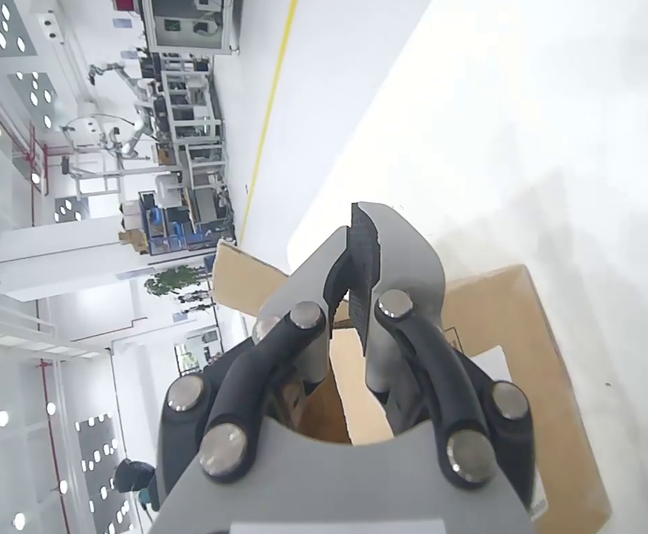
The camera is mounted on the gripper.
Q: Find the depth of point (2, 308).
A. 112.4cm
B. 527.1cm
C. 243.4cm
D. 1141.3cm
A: B
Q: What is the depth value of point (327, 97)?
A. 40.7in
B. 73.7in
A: B
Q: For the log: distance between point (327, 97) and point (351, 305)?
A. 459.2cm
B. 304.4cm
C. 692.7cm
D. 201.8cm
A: D
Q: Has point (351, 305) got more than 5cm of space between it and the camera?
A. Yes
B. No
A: A
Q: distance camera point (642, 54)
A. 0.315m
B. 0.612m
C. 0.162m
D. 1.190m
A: C
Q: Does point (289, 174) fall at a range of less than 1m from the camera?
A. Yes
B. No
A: B
